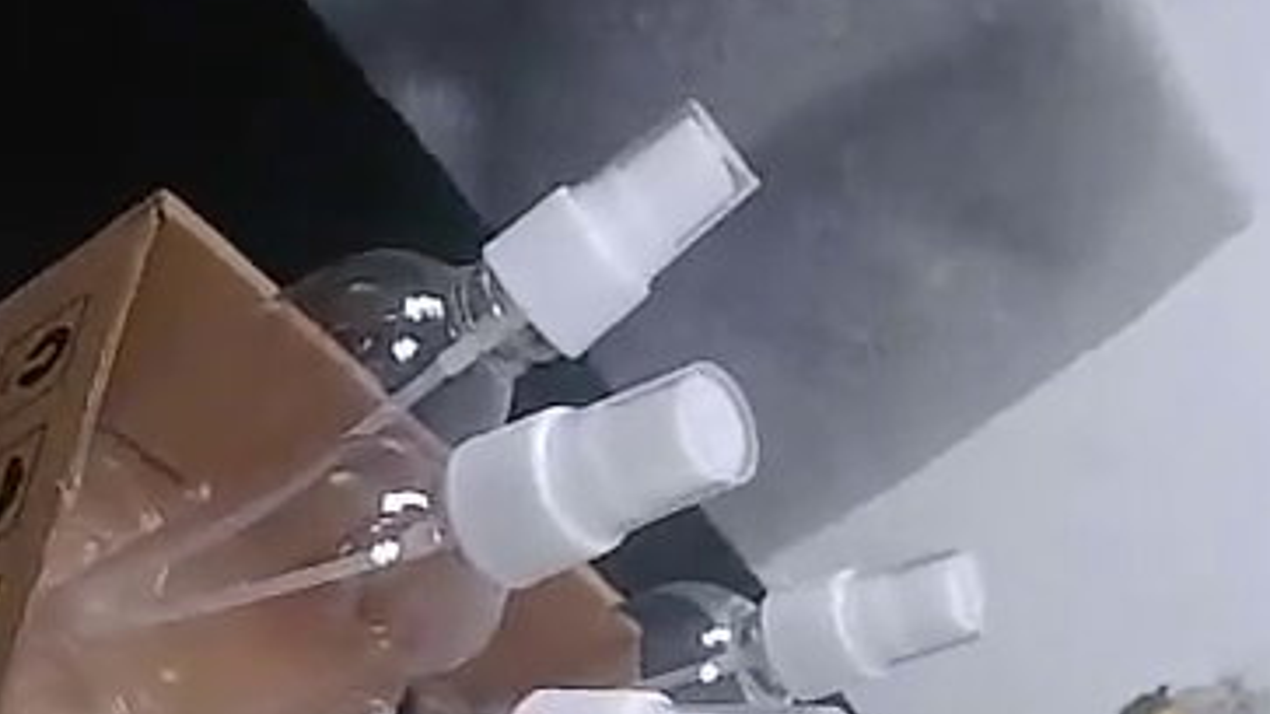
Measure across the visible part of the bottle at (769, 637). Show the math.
Real size ≈ 6.6 cm
Edge pixels: (642, 651), (980, 616)
Apparent size = √((980 - 642)² + (651 - 616)²) = 340 px
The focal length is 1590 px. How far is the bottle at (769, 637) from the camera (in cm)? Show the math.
Depth = focal length × real size / apparent size = 1590 × 6.6 / 340 = 30.9 cm
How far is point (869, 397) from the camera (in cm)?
61.6
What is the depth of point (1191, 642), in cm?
81.9
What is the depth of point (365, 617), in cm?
24.2
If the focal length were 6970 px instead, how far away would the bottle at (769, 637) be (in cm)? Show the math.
Depth = focal length × real size / apparent size = 6970 × 6.6 / 340 = 135.3 cm
